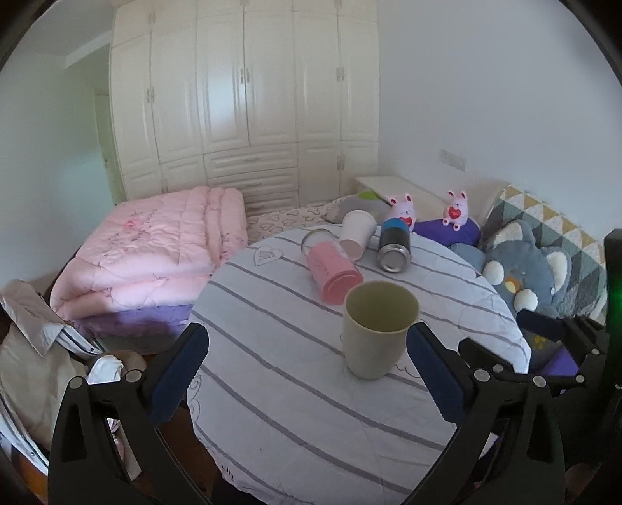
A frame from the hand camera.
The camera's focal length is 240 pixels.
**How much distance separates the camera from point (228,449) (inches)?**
7.0 inches

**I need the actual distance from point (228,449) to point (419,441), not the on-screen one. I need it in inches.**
7.9 inches

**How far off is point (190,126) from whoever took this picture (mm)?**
1558 millimeters

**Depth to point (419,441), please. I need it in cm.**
17.3 centimeters

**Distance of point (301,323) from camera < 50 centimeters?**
yes

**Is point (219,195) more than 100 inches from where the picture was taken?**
no

